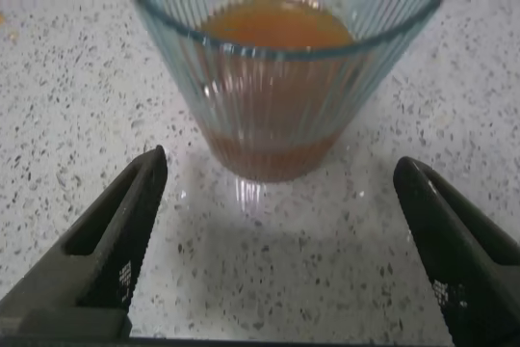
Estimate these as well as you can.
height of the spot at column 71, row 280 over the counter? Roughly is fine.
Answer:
0.08 m
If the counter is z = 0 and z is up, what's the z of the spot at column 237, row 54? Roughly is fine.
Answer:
0.10 m
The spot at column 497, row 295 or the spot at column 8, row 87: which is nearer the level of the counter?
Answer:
The spot at column 8, row 87
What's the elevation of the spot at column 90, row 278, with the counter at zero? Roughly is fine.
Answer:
0.08 m
